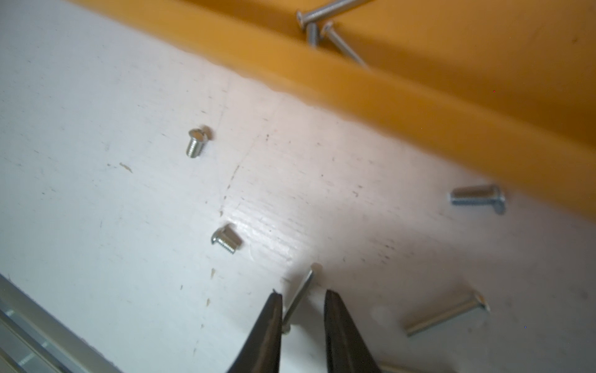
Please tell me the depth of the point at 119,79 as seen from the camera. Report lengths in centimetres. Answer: 11.8 centimetres
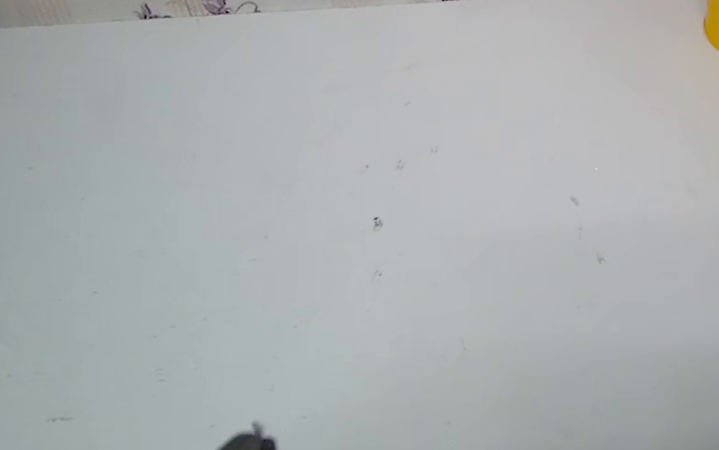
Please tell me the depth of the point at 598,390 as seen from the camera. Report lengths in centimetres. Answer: 22.3 centimetres
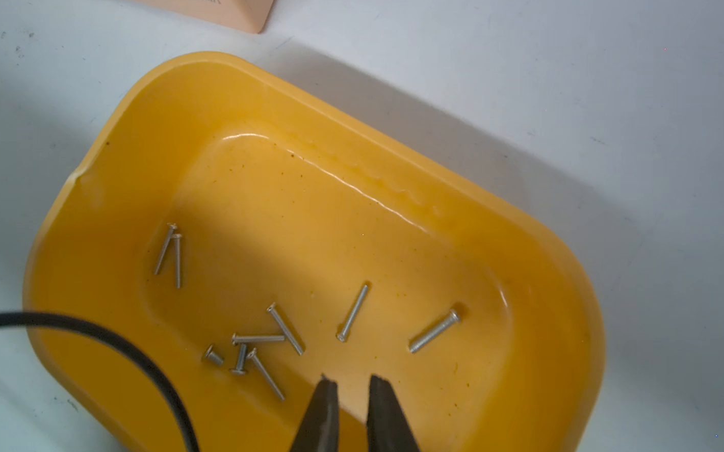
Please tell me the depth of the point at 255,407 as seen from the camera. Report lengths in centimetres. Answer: 20.2 centimetres
